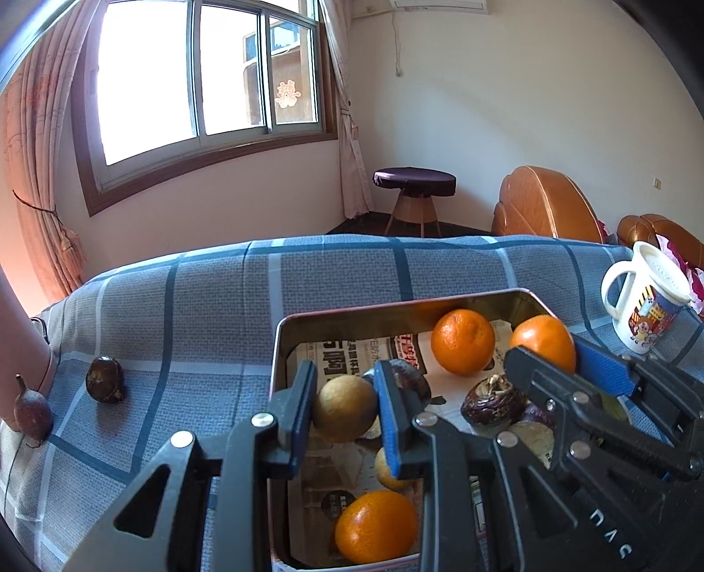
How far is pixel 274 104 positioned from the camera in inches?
50.90

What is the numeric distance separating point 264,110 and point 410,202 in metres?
1.17

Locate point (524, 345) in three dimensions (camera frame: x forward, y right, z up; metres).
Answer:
(0.103, 0.084, -0.020)

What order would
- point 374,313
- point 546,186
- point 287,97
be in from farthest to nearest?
point 287,97 > point 546,186 > point 374,313

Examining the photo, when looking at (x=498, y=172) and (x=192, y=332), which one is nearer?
(x=192, y=332)

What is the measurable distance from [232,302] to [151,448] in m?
0.14

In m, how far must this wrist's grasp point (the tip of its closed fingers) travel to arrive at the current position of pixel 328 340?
0.07

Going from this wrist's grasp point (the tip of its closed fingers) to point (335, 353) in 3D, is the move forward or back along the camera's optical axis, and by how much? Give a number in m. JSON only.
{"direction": "forward", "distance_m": 0.064}

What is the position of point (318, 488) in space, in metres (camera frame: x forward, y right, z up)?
(0.122, -0.014, -0.103)

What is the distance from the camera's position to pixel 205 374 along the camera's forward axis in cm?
18.7

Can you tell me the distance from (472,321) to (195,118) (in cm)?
139.7

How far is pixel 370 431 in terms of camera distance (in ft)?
0.45

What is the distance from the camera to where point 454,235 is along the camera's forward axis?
6.872ft

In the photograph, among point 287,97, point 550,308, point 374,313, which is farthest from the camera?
point 287,97

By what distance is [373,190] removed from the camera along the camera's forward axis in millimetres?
2288

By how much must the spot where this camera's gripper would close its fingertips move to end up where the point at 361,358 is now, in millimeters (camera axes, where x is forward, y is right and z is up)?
(64, 13, -8)

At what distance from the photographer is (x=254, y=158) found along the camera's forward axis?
1267 millimetres

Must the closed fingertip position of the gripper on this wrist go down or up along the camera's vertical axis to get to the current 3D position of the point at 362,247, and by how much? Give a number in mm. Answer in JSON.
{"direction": "up", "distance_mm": 80}

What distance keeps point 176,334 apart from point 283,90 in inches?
74.86

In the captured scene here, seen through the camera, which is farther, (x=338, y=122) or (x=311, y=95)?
(x=338, y=122)

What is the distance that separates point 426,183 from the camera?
5.276 feet

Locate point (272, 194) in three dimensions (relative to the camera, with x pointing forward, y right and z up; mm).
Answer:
(1476, -429, 636)

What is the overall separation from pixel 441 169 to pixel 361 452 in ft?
7.82

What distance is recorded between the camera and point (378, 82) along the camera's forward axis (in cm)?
173.4

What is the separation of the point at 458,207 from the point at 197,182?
205.3 cm

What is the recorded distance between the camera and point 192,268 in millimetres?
219
